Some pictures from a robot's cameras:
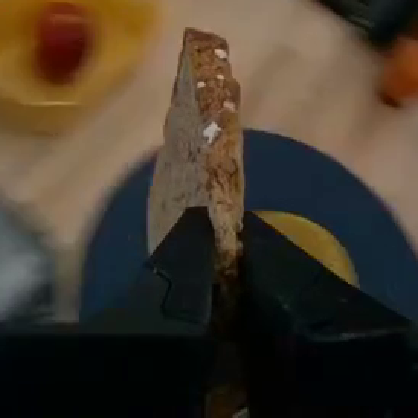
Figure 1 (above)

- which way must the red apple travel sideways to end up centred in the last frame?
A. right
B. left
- A
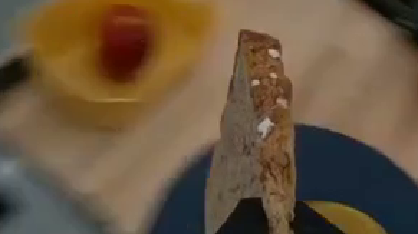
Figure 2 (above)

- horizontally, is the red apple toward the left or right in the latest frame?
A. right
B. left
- B
